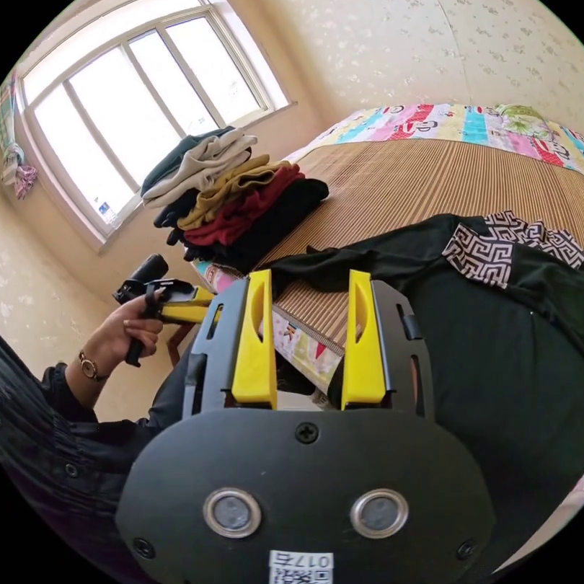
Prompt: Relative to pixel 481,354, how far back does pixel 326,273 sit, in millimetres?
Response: 214 mm

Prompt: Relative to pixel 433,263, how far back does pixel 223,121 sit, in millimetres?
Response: 1129 mm

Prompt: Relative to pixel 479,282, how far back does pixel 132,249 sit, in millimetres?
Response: 1127 mm

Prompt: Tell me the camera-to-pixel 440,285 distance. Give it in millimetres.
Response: 314 mm

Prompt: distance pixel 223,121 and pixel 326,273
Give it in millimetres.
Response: 2046 mm

